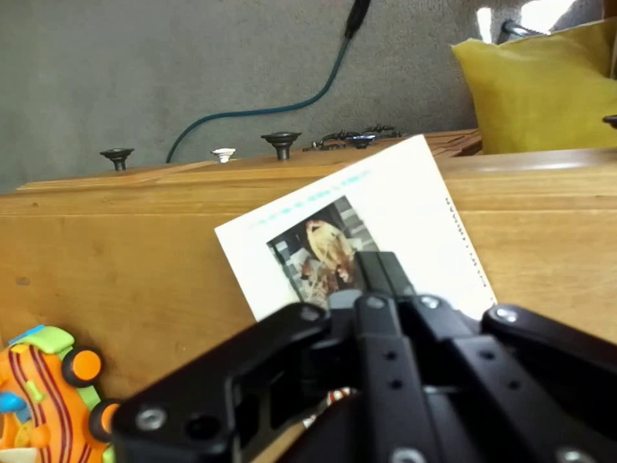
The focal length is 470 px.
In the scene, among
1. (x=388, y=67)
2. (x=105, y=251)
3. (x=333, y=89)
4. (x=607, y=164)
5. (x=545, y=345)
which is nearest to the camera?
(x=545, y=345)

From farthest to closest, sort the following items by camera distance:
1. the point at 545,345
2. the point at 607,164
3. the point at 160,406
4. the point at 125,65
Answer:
the point at 125,65, the point at 607,164, the point at 545,345, the point at 160,406

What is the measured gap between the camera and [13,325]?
0.398 m

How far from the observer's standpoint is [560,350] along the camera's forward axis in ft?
0.357

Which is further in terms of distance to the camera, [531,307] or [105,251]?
[105,251]

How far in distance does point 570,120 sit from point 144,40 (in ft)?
3.738

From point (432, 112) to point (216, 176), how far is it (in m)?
0.688

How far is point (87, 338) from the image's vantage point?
349 mm

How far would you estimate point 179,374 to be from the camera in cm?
9.6

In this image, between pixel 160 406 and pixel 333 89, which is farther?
pixel 333 89

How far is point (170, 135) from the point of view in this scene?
1261mm

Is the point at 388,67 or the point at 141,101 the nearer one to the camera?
the point at 388,67

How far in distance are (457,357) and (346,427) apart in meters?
0.029

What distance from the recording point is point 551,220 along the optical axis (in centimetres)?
18.4

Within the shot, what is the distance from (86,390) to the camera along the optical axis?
0.340 metres

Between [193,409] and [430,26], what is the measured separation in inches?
36.34

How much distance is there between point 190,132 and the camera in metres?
1.225

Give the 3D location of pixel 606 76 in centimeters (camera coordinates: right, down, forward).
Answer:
(24.5, -12.8, 40.2)

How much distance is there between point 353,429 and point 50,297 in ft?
1.138

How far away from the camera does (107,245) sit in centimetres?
31.2

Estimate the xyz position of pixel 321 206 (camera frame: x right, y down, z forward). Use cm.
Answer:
(0.5, -1.0, 19.6)

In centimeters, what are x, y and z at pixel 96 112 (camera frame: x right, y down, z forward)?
(-63.6, -35.8, 139.0)

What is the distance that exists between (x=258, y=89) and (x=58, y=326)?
0.836 m
